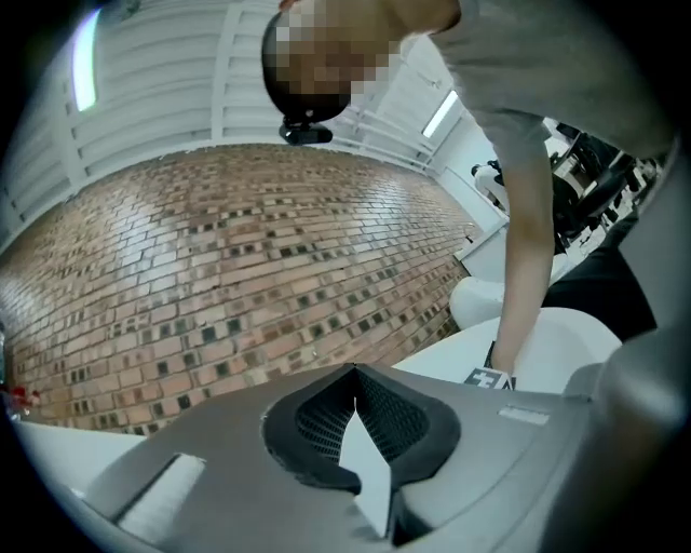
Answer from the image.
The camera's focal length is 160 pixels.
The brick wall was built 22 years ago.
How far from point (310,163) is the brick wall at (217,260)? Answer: approximately 113.0 cm
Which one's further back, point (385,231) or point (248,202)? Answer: point (385,231)
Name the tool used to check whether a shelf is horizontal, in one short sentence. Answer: A spirit level is used to check whether a shelf is horizontal.
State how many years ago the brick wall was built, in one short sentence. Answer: The brick wall was built 22 years ago.
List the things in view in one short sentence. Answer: In view are a person, a brick wall, a white ceiling with lights, white furniture and a grey gripper with a dark opening.
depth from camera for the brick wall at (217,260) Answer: approximately 54.9 cm
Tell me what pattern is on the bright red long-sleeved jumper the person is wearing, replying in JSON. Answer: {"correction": "The person is not wearing a bright red long-sleeved jumper; they are wearing a light grey short-sleeved top.", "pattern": null}
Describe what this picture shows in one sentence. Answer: A fisheye view past a grey gripper body with a dark, mesh-lined opening shows a person in a light T-shirt, with a blurred face, leaning over a white surface in a room with a brick wall and a white ceiling.
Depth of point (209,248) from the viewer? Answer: approximately 55.8 cm
